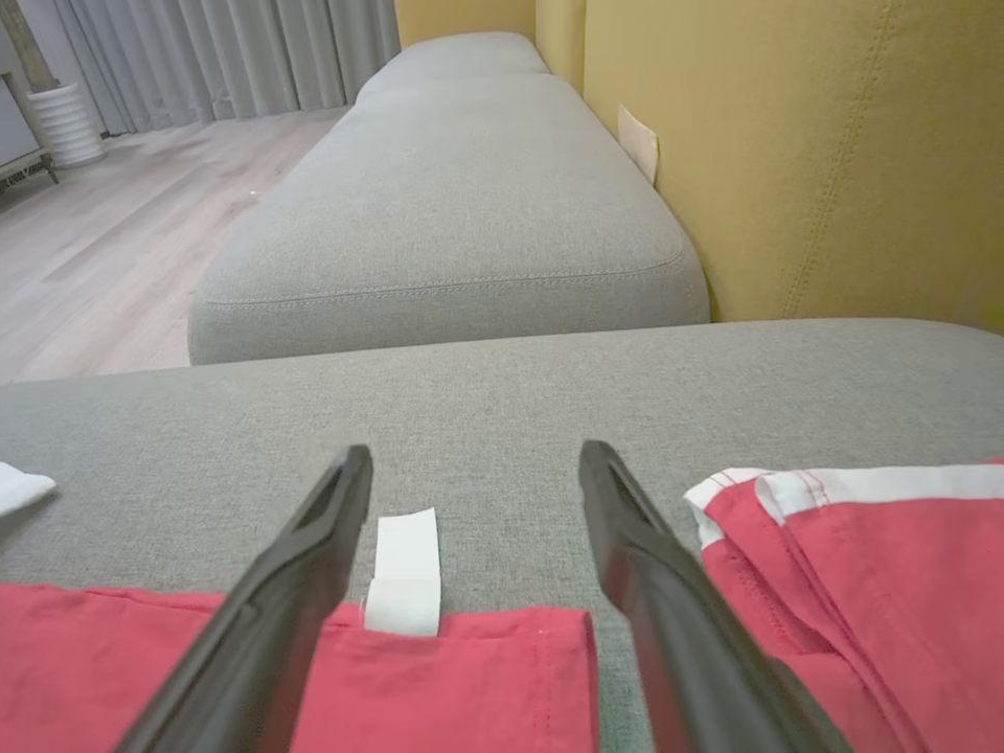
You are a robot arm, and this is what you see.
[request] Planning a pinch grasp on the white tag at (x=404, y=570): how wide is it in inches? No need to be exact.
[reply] 1
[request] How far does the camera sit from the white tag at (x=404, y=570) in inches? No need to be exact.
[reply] 8
